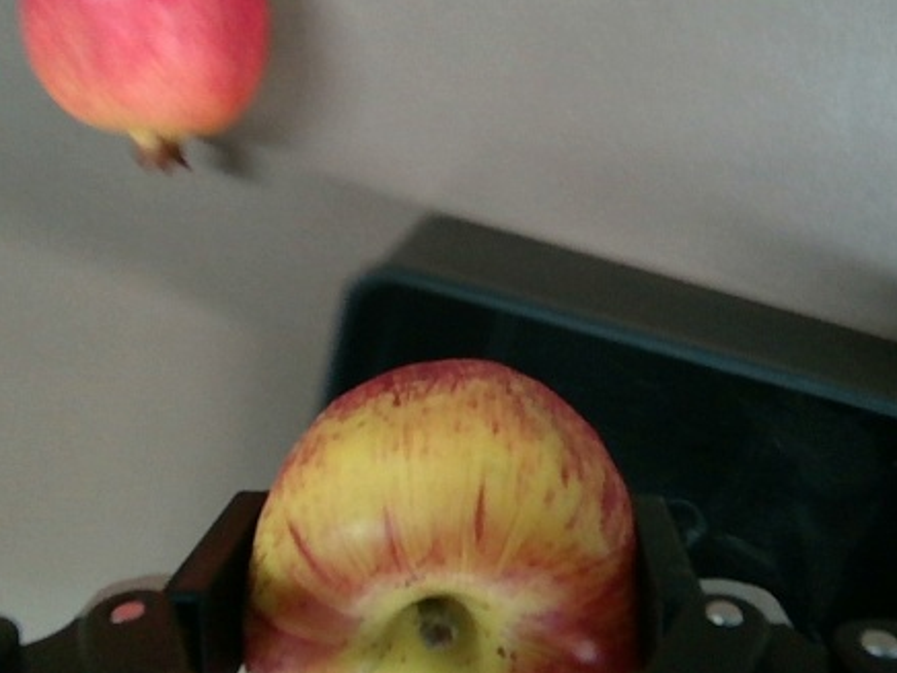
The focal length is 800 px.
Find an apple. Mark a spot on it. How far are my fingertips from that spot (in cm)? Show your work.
Where the fingertips would meet: at (448, 553), depth ≈ 16.4 cm
Apple: at (441, 542), depth ≈ 12.2 cm
Forward = object depth − fingertip depth = 12.2 − 16.4 = -4.2 cm
Right of the fingertips ≈ 0.2 cm
Down from the fingertips ≈ -1.8 cm
Distance = √(forward² + right² + down²) = √((-4.2)² + 0.2² + (-1.8)²) = 4.6 cm
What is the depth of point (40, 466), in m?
0.37
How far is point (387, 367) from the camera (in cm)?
34.1
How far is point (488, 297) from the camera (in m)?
0.23
